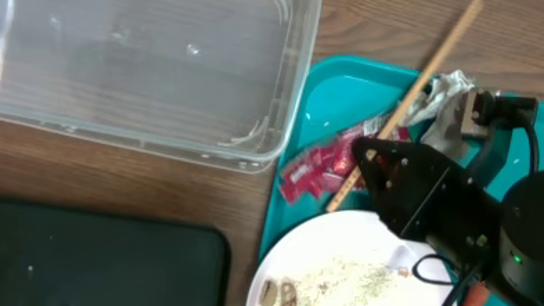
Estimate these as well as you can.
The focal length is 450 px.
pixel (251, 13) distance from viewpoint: 16.6 inches
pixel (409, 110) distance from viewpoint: 15.3 inches
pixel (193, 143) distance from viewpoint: 15.3 inches
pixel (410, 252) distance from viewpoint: 15.5 inches
